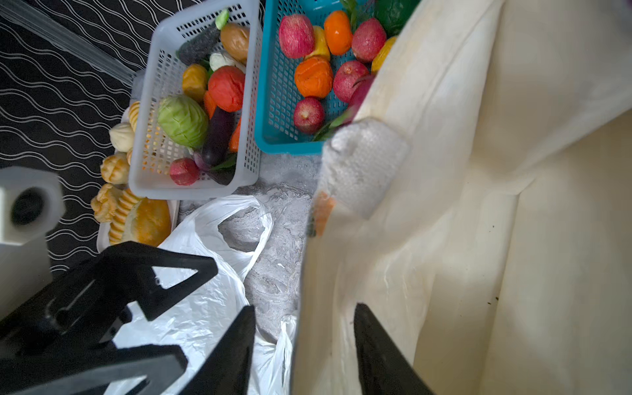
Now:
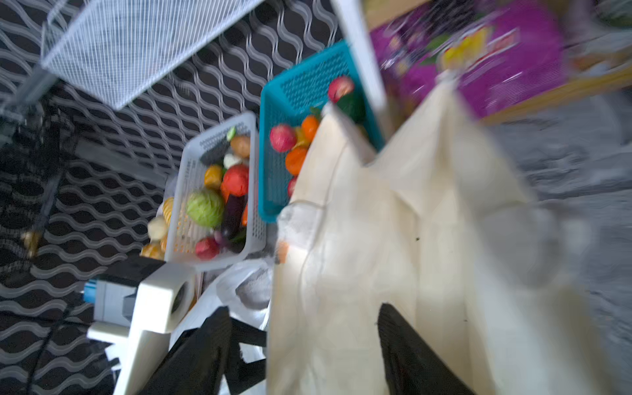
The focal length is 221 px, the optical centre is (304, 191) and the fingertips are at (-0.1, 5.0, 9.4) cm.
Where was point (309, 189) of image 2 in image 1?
[396, 100]
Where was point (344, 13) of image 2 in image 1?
out of view
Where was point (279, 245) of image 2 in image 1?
[318, 202]
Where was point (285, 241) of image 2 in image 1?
[332, 195]
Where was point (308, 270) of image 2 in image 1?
[354, 246]
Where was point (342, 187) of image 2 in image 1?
[446, 106]
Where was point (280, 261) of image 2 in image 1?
[316, 233]
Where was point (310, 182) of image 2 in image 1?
[401, 88]
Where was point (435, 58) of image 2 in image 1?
out of view
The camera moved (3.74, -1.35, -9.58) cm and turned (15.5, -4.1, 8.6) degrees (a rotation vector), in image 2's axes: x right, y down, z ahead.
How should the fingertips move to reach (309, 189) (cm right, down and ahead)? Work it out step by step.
Same point in image 1: (396, 100)
Lens distortion: small
Without the rotation = (396, 100) rotated by (-15.5, 4.1, -8.6) degrees = (397, 150)
Shift in x = 397 - 309 = 88 px
Pixels from centre = 397 - 304 = 93 px
Depth = (focal length * move right - pixels from centre * move ahead) / shift = (221 * 3.74 - 93 * (-9.58)) / 88 = (826.54 - (-890.94)) / 88 = 1717.48 / 88 = 19.5 cm
Right of the camera = (x - centre x) * depth / focal length = (309 - 304) * 19.5 / 221 = 0.4 cm
Down from the camera = (y - centre y) * depth / focal length = (189 - 191) * 19.5 / 221 = -0.2 cm
From the fingertips = (right, down, depth) - fingertips = (0.4, -0.2, 19.5) - (-0.1, 5.0, 9.4) = (0.5, -5.2, 10.1) cm
If I closed now, would that point be between the fingertips? no
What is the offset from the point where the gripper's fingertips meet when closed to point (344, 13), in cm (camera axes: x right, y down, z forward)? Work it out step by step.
Same point in image 1: out of view, so can't triangulate
Depth by eye ~ 14.1 cm
Right of the camera ~ 2.6 cm
Down from the camera ~ -10.7 cm
From the fingertips = (right, down, depth) - fingertips = (2.6, -10.7, 14.1) - (-0.1, 5.0, 9.4) = (2.7, -15.7, 4.7) cm
If I closed now, would that point be between the fingertips? no
